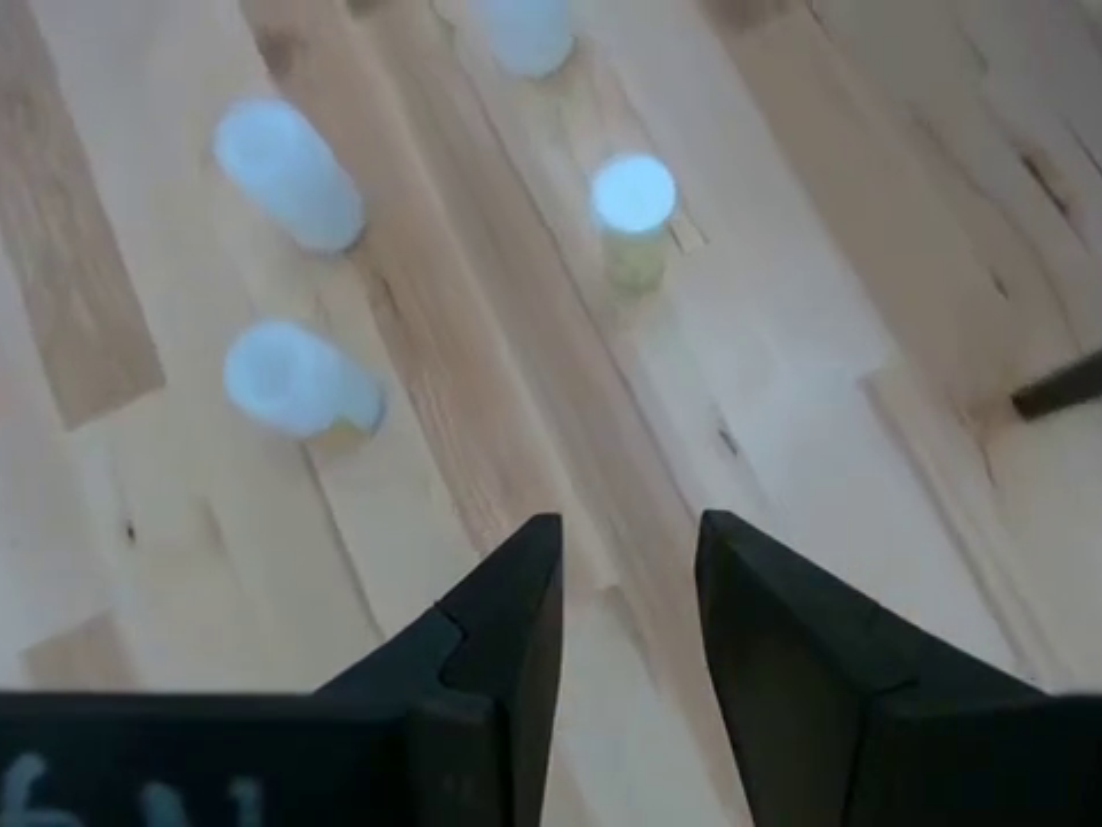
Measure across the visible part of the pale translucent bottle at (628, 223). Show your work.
Real size ≈ 2.1 cm
Edge pixels: (598, 223), (666, 223)
Size in the image = 666 − 598 = 68 px
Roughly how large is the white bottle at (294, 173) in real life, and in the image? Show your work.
Real size ≈ 6.4 cm
Edge pixels: (230, 109), (356, 236)
Size in the image = √((356 − 230)² + (236 − 109)²) = 179 px
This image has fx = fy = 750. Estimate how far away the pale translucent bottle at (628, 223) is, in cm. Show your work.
Depth = focal length × real size ÷ size in the image = 750 × 2.1 ÷ 68 = 23.2 cm
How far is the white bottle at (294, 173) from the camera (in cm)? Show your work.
Depth = focal length × real size ÷ size in the image = 750 × 6.4 ÷ 179 = 26.8 cm
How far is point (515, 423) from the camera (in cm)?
28.4
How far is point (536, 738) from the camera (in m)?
0.08
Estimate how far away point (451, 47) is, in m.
0.32
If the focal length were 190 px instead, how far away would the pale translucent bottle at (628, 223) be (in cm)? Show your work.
Depth = focal length × real size ÷ size in the image = 190 × 2.1 ÷ 68 = 5.9 cm
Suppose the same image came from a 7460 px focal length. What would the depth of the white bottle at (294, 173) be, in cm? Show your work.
Depth = focal length × real size ÷ size in the image = 7460 × 6.4 ÷ 179 = 266.7 cm
